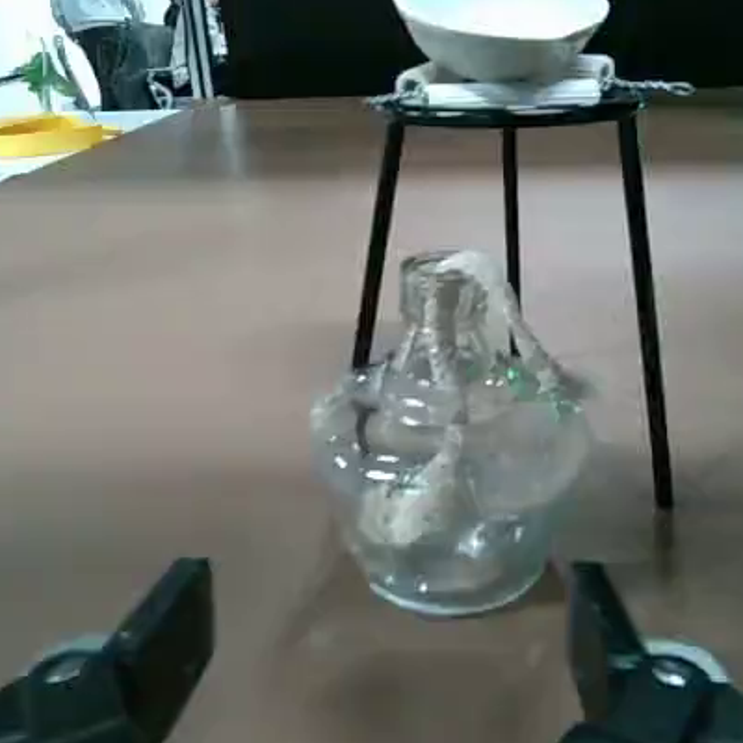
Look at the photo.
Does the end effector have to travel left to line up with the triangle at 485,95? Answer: No
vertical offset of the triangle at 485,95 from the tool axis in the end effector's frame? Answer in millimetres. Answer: Up by 114 mm
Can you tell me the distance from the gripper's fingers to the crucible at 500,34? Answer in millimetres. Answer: About 146 mm
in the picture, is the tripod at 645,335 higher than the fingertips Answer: Yes
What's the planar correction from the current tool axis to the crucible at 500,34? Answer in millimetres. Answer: Right by 26 mm, up by 130 mm
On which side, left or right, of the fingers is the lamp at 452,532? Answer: Right
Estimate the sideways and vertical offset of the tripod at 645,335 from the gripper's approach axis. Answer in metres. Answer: Right by 0.073 m, up by 0.045 m
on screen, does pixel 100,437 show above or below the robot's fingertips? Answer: Above
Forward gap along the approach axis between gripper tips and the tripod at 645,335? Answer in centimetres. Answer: About 7.6 cm
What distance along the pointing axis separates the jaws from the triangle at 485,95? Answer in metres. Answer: About 0.064 m
